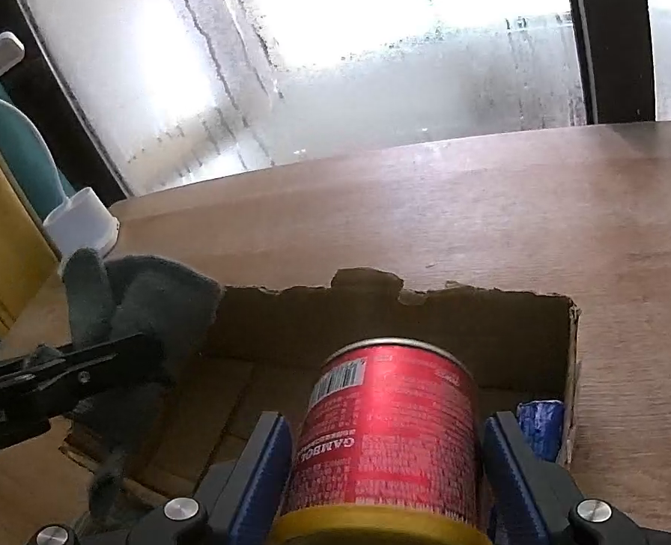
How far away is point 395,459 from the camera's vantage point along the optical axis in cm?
9.7

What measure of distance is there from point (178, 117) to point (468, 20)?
42.9 centimetres

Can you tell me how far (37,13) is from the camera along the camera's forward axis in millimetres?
562

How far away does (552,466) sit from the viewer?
0.085 metres

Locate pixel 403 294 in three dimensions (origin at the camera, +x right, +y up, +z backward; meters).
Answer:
(0.031, -0.010, -0.208)

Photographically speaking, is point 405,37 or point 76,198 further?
point 76,198

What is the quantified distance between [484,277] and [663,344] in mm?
128

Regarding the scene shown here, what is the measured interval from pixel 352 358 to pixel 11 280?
63.4 cm

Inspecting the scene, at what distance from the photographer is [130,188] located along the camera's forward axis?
78.6cm

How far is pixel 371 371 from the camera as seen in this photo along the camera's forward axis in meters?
0.119

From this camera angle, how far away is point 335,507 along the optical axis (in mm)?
88

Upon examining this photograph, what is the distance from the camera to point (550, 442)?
135mm

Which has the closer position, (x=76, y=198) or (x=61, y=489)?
(x=61, y=489)

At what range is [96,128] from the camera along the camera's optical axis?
710 mm

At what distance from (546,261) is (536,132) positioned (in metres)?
0.200

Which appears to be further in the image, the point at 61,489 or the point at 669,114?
the point at 669,114

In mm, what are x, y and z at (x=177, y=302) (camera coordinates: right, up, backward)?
(-75, -13, -209)

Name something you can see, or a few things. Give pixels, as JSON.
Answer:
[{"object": "box", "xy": [569, 364]}]
